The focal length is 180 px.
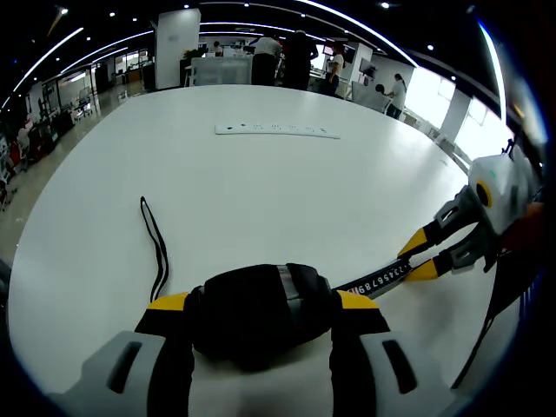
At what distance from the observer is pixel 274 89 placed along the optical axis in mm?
735

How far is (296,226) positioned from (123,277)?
0.198m

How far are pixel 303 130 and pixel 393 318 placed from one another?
0.407 meters

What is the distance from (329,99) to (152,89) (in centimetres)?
518.0

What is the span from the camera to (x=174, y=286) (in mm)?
140

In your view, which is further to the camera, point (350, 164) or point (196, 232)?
point (350, 164)

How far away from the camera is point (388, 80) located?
2.967 m

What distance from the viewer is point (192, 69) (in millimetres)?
2010

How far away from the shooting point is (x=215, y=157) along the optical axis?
0.272 metres

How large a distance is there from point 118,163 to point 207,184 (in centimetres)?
19.9

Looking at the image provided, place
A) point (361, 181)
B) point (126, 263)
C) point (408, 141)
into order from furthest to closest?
point (408, 141)
point (361, 181)
point (126, 263)

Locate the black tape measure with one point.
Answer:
[261, 328]

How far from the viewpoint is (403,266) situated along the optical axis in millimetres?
180

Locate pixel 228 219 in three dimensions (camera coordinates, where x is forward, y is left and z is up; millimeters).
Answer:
(198, 47, -7)

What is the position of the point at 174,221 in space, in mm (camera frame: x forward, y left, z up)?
(185, 108, -9)

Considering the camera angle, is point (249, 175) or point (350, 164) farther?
point (350, 164)

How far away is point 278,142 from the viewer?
334 mm

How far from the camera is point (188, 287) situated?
0.142 metres
